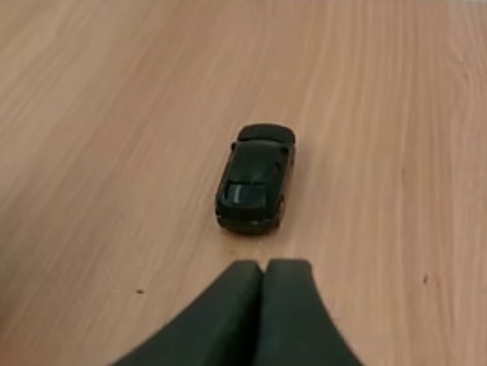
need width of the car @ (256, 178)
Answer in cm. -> 2.8 cm wide.
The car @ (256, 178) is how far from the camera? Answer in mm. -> It's roughly 299 mm from the lens.
